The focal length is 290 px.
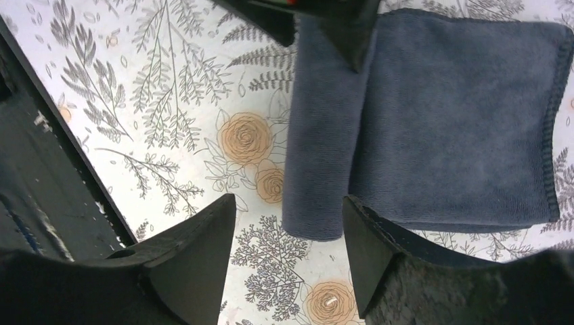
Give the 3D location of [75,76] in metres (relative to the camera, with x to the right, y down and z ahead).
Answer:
(-0.160, -0.067, 0.216)

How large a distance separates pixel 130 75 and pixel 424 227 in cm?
24.9

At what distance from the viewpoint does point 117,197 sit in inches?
8.82

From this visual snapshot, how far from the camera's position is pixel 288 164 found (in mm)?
191

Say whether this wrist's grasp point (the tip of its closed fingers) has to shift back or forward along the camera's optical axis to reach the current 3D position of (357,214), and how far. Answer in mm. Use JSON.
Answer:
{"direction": "back", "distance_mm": 35}

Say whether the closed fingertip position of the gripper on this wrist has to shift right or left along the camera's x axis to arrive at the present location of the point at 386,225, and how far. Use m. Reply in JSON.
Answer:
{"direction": "right", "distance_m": 0.034}

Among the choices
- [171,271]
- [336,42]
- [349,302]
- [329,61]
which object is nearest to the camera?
[171,271]

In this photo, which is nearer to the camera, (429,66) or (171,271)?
(171,271)

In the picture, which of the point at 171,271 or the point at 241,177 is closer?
the point at 171,271

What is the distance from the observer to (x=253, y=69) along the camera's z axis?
217 millimetres

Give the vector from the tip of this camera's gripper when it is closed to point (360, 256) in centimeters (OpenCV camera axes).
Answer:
(2.7, 1.7, -4.0)

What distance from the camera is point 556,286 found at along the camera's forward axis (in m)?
0.033

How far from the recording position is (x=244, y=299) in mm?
232

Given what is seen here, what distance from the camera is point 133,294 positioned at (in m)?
0.054

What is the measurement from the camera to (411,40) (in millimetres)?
208

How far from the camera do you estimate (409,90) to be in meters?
0.210

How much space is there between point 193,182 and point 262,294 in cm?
10.4

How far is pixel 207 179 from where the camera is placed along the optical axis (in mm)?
224

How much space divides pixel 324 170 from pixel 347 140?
0.078 feet

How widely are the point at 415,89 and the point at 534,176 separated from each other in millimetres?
106

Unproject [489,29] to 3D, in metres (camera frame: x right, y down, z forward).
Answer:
(0.145, -0.099, 0.210)

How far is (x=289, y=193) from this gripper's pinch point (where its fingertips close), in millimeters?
41

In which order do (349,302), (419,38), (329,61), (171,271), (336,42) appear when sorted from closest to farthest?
(171,271), (336,42), (329,61), (419,38), (349,302)

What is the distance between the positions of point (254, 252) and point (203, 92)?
0.420 ft

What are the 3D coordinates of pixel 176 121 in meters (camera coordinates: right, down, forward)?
(-0.085, -0.034, 0.220)

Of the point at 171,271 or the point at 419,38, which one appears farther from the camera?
the point at 419,38

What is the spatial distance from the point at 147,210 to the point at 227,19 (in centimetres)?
15.6
